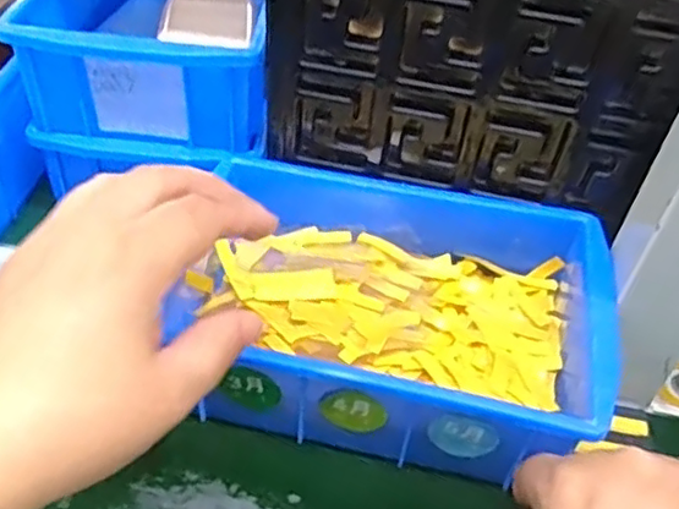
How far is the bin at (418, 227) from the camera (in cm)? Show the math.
Edge pixels: (230, 369), (609, 432)
Physical size ≈ 18.5 cm
Size in pixels = sqrt((609 - 230)^2 + (432 - 369)^2) = 384 px
Focal length ≈ 720 px
Depth = focal length * physical size / size in pixels = 720 * 18.5 / 384 = 34.7 cm
